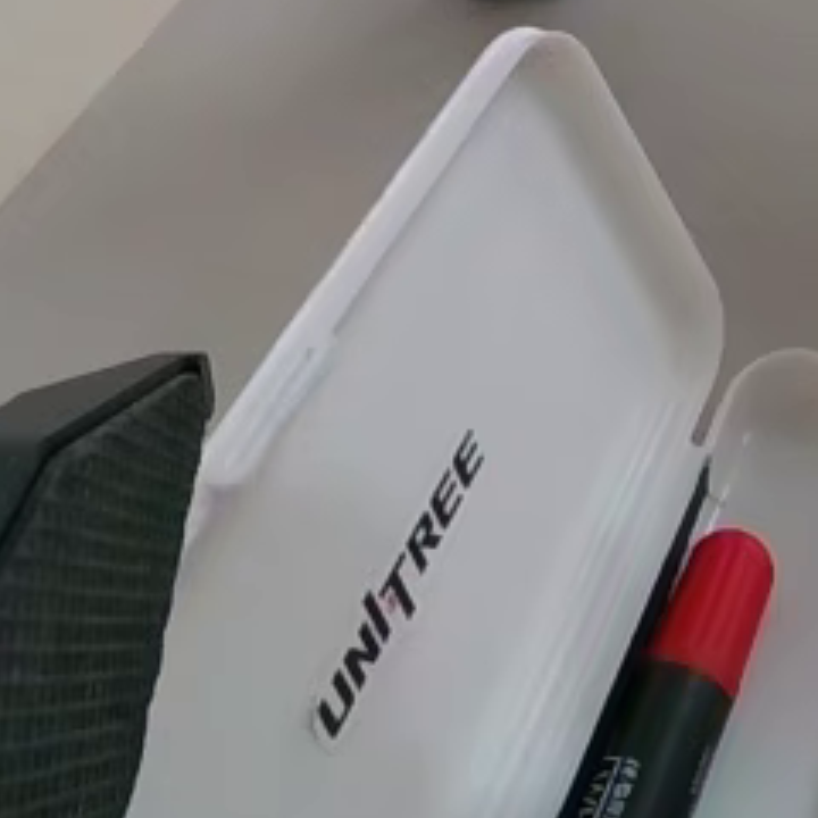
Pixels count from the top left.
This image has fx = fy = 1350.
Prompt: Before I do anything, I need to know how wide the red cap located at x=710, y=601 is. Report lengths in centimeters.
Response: I'd say 1.6 cm.

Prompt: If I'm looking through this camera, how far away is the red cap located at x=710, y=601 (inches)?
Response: It's about 9.7 in away.

